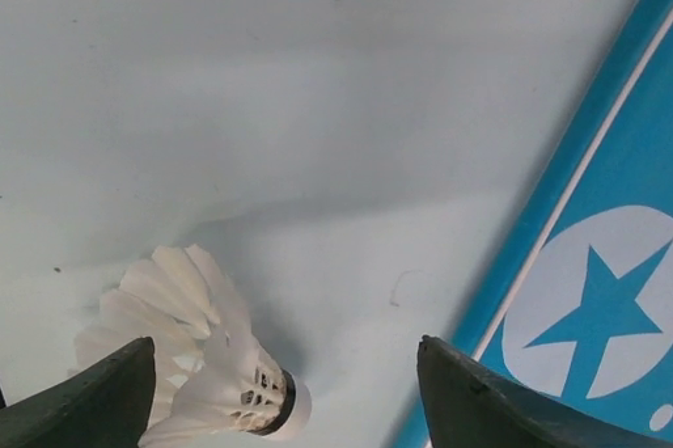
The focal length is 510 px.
The gripper lines up with the white shuttlecock by moving to the left.
Keeping the gripper fixed, to line up with it the blue cover at (600, 330) would have to be pushed in this view to the left.
depth from camera, the blue cover at (600, 330) vs the white shuttlecock: farther
